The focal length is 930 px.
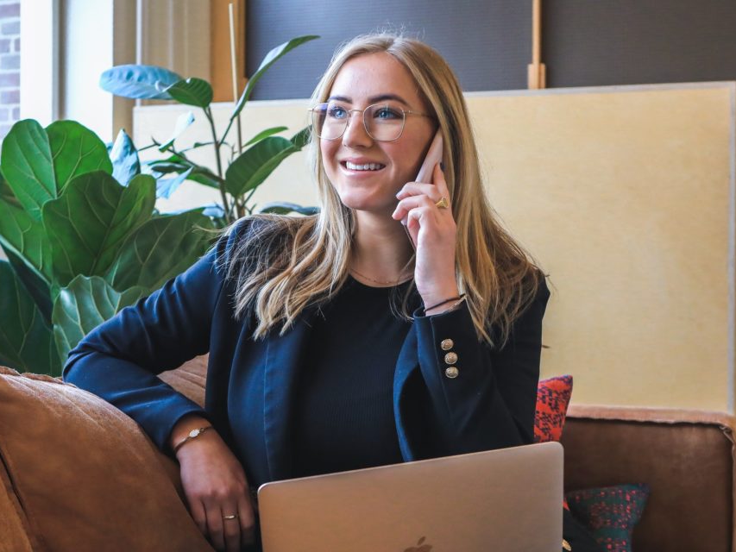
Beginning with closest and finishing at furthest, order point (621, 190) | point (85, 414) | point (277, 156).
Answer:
point (85, 414), point (277, 156), point (621, 190)

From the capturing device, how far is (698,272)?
2854 mm

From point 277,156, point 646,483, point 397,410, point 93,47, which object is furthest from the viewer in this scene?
point 93,47

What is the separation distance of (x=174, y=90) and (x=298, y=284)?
43.1 inches

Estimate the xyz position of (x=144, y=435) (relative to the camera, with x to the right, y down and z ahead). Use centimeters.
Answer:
(-30, 22, 124)

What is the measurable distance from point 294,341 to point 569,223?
1.71 meters

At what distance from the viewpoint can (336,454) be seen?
1.39 meters

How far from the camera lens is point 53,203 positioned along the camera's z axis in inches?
77.5

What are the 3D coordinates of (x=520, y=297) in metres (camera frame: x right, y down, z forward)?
(0.25, 0.03, 1.54)

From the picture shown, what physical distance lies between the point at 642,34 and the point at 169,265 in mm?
2589

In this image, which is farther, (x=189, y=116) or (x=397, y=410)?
(x=189, y=116)

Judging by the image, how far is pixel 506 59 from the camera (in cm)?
408

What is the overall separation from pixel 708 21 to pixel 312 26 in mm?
1693

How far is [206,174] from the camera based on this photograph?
2475 mm

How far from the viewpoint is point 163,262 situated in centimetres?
210

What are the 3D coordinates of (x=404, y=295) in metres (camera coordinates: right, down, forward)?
(0.06, 0.03, 1.54)

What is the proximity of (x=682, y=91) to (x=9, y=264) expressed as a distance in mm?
1992

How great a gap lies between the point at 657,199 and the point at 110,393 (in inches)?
79.8

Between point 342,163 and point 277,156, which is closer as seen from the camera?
point 342,163

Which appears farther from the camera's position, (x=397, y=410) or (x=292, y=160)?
(x=292, y=160)

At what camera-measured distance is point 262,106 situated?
3118 mm

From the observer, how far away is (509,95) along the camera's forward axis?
297cm

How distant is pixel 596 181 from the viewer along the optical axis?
2917 millimetres
